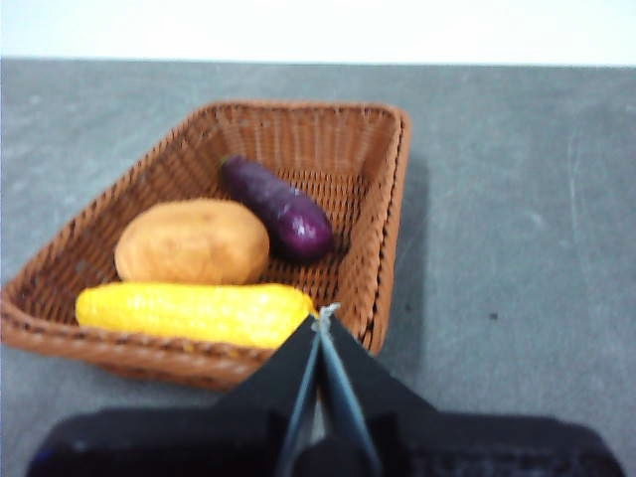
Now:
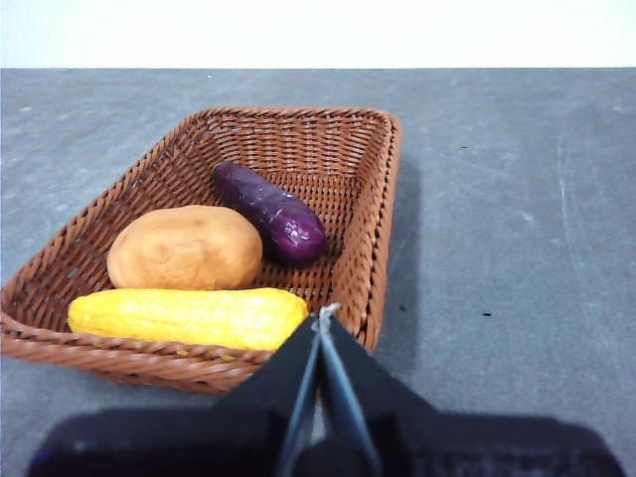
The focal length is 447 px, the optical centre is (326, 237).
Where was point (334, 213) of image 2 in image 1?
[341, 210]
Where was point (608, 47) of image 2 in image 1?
[621, 46]
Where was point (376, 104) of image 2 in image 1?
[384, 100]
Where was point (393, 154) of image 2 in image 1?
[401, 151]
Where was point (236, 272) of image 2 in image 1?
[242, 268]
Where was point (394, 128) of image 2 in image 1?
[403, 124]
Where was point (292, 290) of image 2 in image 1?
[299, 287]
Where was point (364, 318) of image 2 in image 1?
[370, 317]
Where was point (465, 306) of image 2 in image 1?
[472, 307]
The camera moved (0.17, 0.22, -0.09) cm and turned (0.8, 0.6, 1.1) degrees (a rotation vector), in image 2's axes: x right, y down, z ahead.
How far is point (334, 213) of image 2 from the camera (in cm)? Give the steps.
In image 1: (341, 210)
Lens distortion: small
With the camera's turn undone = (341, 210) rotated by (-0.8, -0.6, -1.1) degrees = (336, 216)
Shift in y = 216 - 213 = 3 px, too small to triangulate
Depth ≈ 36.6 cm
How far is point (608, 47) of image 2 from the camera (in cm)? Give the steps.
In image 1: (621, 46)
Lens distortion: small
With the camera's turn undone = (621, 46) rotated by (-0.8, -0.6, -1.1) degrees = (609, 49)
Shift in y = 49 - 47 = 2 px, too small to triangulate
Depth ≈ 64.0 cm
